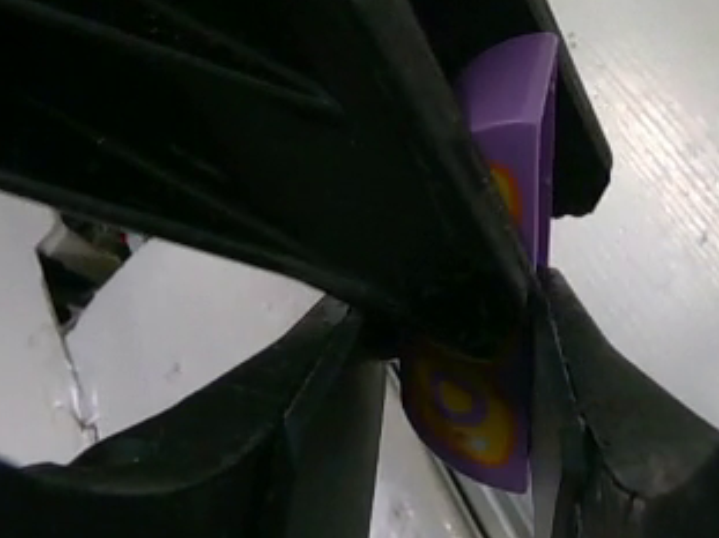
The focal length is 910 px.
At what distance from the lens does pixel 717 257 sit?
34.7 centimetres

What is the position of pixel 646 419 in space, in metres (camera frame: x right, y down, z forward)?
(0.027, 0.014, 0.083)

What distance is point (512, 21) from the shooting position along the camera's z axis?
5.43 inches

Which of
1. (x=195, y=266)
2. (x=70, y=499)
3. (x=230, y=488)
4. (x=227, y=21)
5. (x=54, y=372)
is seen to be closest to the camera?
(x=70, y=499)

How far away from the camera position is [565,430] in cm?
8.5

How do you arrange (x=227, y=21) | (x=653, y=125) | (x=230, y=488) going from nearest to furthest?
(x=230, y=488)
(x=227, y=21)
(x=653, y=125)

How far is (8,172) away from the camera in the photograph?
4.34 inches

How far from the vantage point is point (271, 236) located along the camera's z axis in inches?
4.49

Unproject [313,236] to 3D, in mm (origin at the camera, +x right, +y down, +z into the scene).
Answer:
(-5, -4, 113)

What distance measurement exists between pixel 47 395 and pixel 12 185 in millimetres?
411

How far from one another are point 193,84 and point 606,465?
0.064 m

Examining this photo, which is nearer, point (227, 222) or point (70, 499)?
point (70, 499)

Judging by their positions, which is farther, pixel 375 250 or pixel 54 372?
pixel 54 372

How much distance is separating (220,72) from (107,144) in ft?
0.062

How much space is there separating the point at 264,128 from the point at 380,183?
1.5 centimetres

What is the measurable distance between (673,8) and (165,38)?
1.098ft

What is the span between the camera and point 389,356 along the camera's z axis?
0.448 ft

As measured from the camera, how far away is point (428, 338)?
0.391 feet

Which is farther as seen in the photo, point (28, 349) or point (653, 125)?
point (28, 349)

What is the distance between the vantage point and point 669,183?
365 millimetres

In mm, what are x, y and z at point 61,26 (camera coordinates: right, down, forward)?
(-34, -28, 106)

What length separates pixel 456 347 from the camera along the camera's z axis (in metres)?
0.121

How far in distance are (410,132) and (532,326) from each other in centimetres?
3.5
